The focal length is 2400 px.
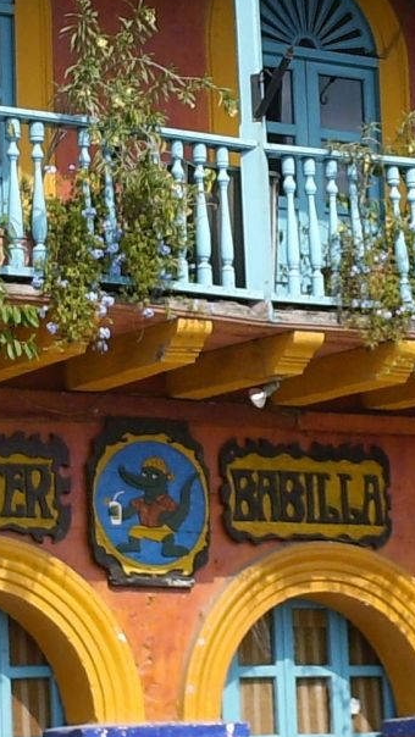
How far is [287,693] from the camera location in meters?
14.4

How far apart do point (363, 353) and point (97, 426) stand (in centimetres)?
156

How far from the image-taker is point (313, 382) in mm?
13910

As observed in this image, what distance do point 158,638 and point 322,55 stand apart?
383 cm

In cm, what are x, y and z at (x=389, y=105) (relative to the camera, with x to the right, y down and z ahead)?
(115, -165, 1504)

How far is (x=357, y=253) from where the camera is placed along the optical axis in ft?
43.0

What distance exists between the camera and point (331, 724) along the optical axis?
14.6m

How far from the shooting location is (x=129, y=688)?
529 inches

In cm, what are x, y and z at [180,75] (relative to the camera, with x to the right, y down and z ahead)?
(-16, -176, 1441)

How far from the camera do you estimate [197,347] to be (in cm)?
1273

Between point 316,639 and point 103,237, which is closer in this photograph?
point 103,237

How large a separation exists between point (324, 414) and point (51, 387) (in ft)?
6.12

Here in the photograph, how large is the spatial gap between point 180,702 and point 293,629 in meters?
1.23

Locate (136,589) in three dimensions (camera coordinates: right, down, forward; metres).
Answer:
(-0.40, 1.25, 13.62)

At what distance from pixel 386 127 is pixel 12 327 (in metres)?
3.61

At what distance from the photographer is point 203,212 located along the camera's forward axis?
1261 centimetres

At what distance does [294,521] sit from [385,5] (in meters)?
3.38

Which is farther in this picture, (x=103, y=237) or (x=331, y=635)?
(x=331, y=635)

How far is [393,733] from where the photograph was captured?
14611mm

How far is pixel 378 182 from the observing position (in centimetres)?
1372
